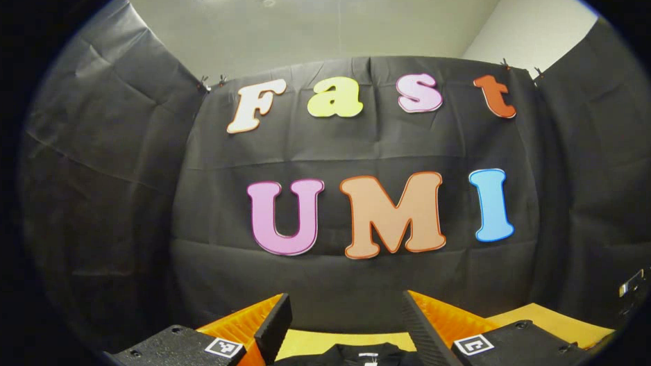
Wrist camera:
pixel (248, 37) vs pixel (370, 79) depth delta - 0.82 m
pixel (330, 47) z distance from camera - 1.86 m
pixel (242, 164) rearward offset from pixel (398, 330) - 0.31 m
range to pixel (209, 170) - 0.89 m
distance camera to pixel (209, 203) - 0.83 m
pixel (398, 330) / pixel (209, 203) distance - 0.90 m
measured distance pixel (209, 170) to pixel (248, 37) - 1.82 m
